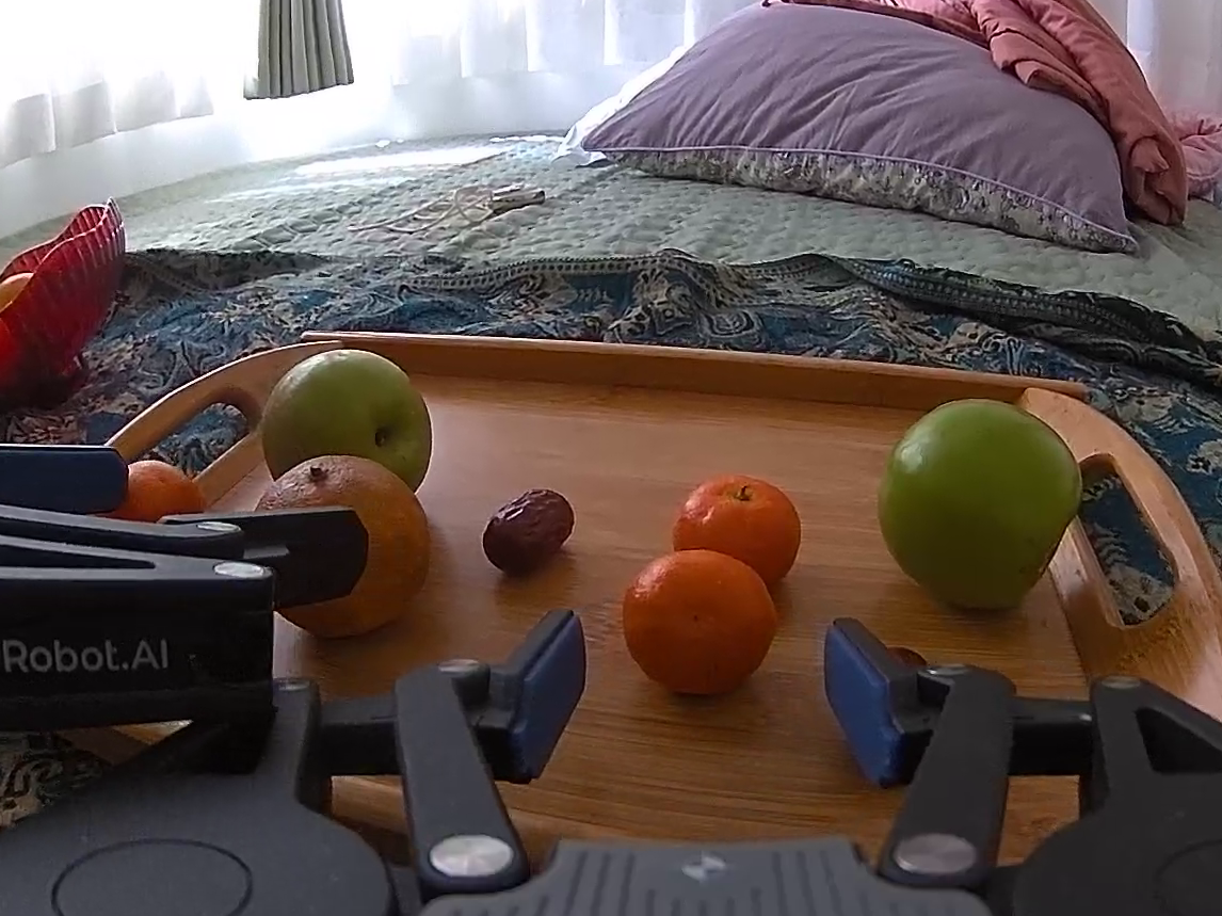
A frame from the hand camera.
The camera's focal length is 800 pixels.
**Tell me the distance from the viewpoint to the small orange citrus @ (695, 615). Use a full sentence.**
From the lens, the small orange citrus @ (695, 615) is about 18.4 centimeters away.

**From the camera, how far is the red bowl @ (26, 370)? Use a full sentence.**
The range from the camera to the red bowl @ (26, 370) is 33.0 centimeters.

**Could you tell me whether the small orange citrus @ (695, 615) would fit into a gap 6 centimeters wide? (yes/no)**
Yes

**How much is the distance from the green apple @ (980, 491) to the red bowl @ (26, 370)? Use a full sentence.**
The real-world distance between the green apple @ (980, 491) and the red bowl @ (26, 370) is approximately 48.4 centimeters.

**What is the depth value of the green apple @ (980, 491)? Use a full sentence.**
The distance from the camera to the green apple @ (980, 491) is 20.2 centimeters.

